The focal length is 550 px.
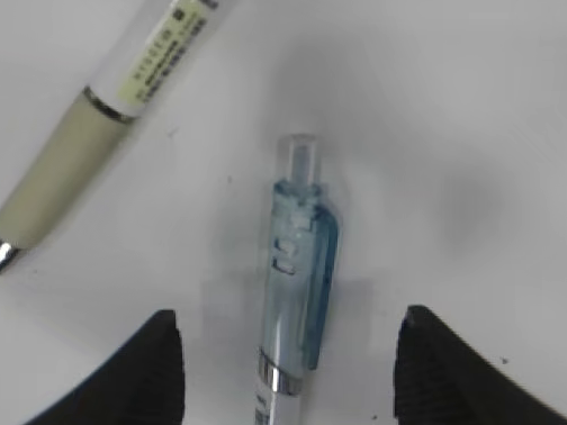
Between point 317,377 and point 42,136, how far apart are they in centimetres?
8.9

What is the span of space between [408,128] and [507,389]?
0.060 meters

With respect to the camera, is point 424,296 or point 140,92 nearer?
point 140,92

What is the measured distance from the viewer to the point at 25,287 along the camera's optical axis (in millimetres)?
138

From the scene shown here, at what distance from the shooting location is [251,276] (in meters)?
0.135

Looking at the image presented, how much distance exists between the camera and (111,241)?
0.435 ft

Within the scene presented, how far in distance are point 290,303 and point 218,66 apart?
0.055 m

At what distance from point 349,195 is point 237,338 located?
0.154 ft

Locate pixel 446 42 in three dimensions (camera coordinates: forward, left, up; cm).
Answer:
(11.6, -3.4, 3.6)

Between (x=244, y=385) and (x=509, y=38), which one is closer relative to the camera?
(x=509, y=38)

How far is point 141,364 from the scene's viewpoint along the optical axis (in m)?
0.093

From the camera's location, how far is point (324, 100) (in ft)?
0.397

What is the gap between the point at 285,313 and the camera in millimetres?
128

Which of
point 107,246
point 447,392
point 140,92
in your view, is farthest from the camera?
point 107,246

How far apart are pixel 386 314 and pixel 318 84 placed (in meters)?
0.059

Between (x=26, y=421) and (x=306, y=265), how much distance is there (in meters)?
0.090

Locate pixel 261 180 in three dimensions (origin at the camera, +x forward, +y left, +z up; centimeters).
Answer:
(12.7, 0.5, 0.7)

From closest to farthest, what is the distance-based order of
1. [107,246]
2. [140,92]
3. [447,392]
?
[447,392] < [140,92] < [107,246]

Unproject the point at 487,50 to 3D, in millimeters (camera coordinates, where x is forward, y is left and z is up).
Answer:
(117, -43, 34)

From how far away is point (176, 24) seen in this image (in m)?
0.108

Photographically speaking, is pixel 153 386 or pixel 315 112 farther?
pixel 315 112

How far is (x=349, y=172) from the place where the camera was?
12.6cm

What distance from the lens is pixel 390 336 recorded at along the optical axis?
0.461 feet
